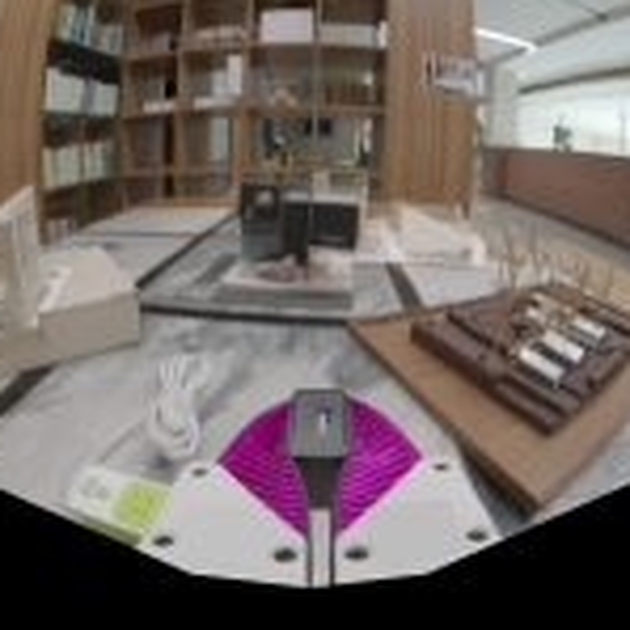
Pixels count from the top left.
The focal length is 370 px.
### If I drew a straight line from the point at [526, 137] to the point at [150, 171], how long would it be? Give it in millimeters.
Somewhere around 7207mm.

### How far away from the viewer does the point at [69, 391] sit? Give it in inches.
The point at [69, 391] sits about 16.3in away.

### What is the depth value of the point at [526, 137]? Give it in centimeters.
Somewhere near 613.4cm.

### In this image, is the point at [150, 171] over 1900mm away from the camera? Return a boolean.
True

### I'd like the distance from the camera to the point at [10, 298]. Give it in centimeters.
Depth: 38.4cm.

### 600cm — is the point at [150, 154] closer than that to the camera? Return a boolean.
True

